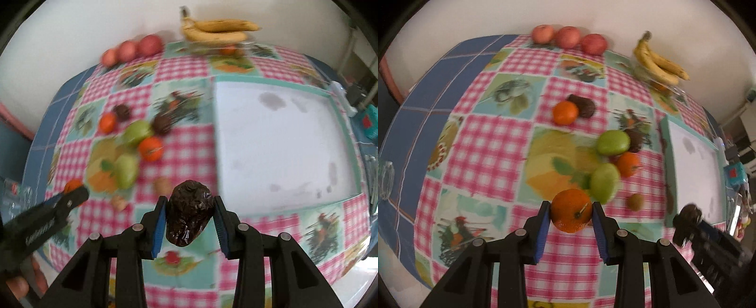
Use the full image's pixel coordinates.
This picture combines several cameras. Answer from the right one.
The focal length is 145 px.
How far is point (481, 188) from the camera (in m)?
0.168
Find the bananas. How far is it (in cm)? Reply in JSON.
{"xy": [659, 63], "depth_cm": 27.4}
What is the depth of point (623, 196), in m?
0.203
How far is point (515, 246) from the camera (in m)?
0.063
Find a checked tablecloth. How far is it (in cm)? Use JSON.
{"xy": [484, 152], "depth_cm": 18.4}
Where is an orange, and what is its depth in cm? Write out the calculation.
Pixel: (571, 210)
Endpoints: (551, 211), (592, 211)
Size in the image = 592 − 551 = 41 px
Real size ≈ 3.1 cm
Depth = focal length × real size ÷ size in the image = 145 × 3.1 ÷ 41 = 11.0 cm
